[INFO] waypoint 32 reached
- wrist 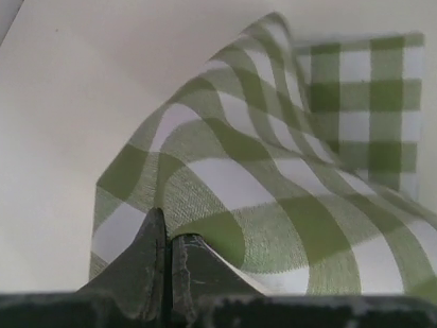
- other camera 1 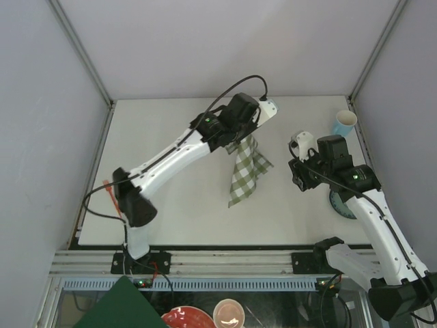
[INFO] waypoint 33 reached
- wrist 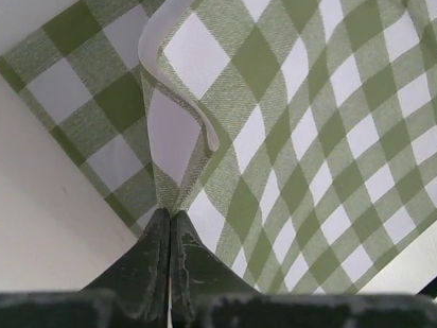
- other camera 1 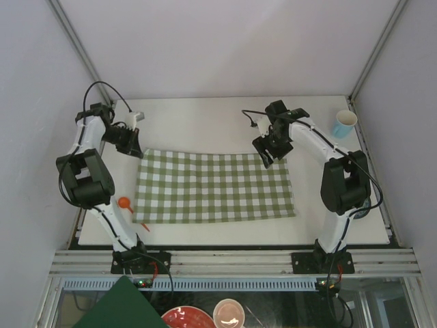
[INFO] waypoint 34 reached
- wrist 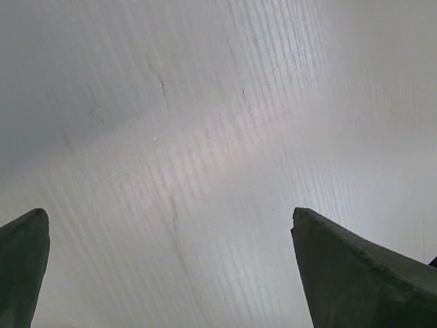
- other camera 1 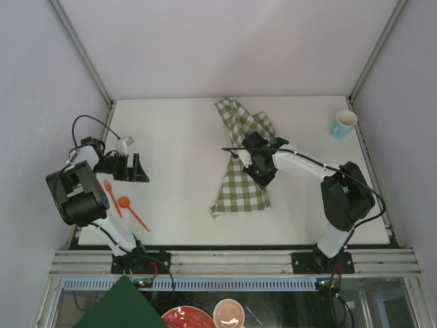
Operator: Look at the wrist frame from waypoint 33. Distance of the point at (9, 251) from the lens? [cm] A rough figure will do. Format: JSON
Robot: {"answer_cm": 22}
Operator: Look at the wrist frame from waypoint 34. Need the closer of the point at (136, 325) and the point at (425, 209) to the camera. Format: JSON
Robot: {"answer": "point at (136, 325)"}
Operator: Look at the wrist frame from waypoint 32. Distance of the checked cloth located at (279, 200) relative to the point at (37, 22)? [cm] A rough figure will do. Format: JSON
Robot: {"answer_cm": 45}
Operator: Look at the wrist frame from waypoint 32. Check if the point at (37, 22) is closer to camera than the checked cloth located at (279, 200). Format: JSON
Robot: {"answer": false}
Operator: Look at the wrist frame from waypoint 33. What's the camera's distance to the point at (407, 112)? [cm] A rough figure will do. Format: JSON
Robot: {"answer_cm": 32}
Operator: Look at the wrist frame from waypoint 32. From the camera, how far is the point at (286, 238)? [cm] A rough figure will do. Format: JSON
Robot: {"answer_cm": 15}
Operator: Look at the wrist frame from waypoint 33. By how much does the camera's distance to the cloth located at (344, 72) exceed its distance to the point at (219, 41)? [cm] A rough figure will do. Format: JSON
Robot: {"answer_cm": 9}
